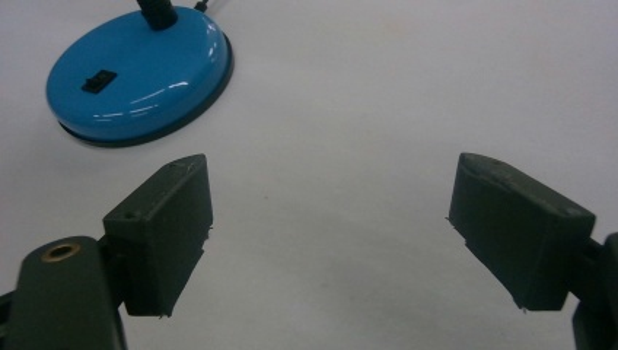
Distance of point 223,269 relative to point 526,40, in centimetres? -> approximately 26.0 centimetres
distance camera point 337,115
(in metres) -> approximately 0.210 metres
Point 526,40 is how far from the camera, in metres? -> approximately 0.231 metres
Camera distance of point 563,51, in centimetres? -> approximately 22.0 centimetres
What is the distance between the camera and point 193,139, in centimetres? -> approximately 21.4 centimetres
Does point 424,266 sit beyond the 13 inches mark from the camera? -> nope
